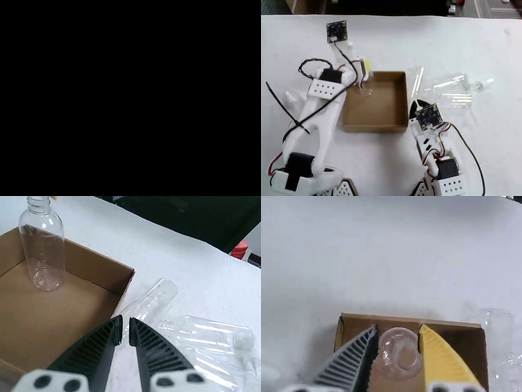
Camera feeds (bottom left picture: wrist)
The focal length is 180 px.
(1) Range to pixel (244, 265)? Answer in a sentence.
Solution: Looking through the camera, pixel (244, 265) is about 40.1 cm away.
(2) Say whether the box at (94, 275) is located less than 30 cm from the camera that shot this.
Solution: Yes.
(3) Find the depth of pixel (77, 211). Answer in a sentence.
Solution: The distance from the camera to pixel (77, 211) comes out to 37.4 cm.
